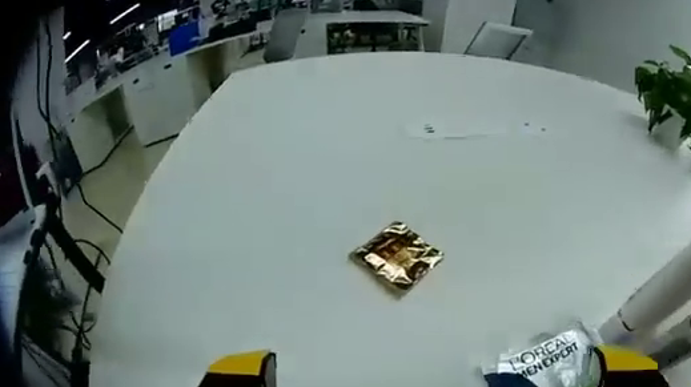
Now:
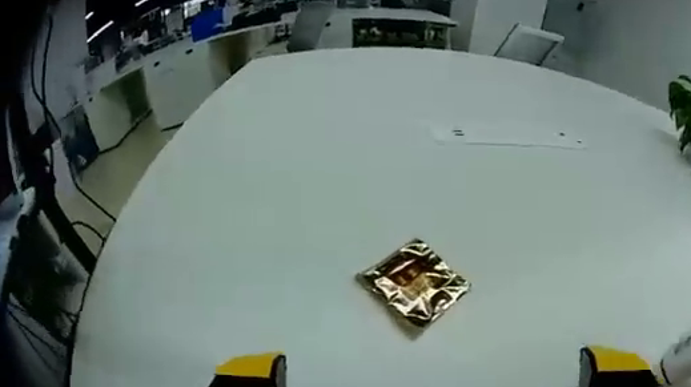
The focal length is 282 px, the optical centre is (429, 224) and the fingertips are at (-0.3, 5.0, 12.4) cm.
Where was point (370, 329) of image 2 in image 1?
[360, 296]
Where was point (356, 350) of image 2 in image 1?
[350, 314]
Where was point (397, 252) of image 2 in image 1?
[381, 233]
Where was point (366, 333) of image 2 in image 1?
[357, 300]
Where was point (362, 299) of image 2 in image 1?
[353, 272]
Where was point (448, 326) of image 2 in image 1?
[428, 287]
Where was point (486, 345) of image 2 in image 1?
[461, 301]
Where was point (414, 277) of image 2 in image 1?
[397, 251]
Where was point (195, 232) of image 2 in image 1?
[199, 233]
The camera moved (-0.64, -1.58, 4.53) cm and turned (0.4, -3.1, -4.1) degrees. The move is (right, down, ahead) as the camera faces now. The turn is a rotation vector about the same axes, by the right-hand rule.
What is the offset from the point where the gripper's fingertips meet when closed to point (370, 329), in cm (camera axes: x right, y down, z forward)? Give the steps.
Match in image 1: (360, 296)
Lens distortion: too large to triangulate
Depth by eye ~ 18.2 cm
Right of the camera ~ -4.1 cm
Down from the camera ~ 7.2 cm
From the fingertips = (right, down, depth) - fingertips = (-4.1, 7.2, 18.2) - (-0.3, 5.0, 12.4) = (-3.8, 2.2, 5.8) cm
Between the fingers? no
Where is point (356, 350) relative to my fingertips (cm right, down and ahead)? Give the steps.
Match in image 1: (350, 314)
Lens distortion: too large to triangulate
Depth by eye ~ 16.9 cm
Right of the camera ~ -4.9 cm
Down from the camera ~ 8.3 cm
From the fingertips = (right, down, depth) - fingertips = (-4.9, 8.3, 16.9) - (-0.3, 5.0, 12.4) = (-4.6, 3.3, 4.5) cm
Between the fingers? no
